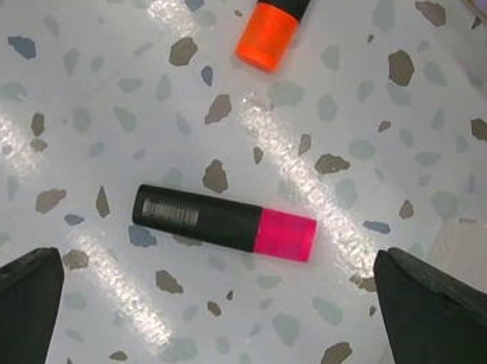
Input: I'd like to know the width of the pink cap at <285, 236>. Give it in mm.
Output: 32 mm wide.
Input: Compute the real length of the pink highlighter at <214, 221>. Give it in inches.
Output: Looks like 4.1 in.
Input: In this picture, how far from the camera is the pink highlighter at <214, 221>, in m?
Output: It's 0.314 m away.
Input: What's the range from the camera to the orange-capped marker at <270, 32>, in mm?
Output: It's 311 mm away.
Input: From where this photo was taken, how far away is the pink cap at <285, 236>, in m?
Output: Depth: 0.312 m.
